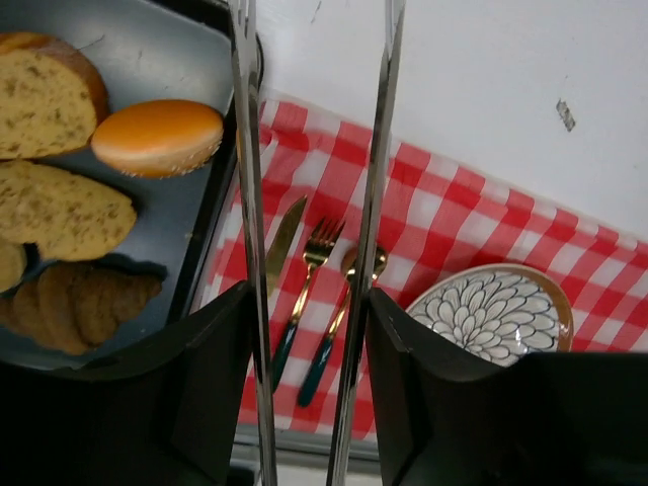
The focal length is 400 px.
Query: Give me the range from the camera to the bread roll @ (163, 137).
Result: 25.3 cm.
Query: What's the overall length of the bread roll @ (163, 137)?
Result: 8.1 cm.
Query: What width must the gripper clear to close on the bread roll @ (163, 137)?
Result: 5.1 cm.
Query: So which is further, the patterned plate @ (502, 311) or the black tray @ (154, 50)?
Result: The patterned plate.
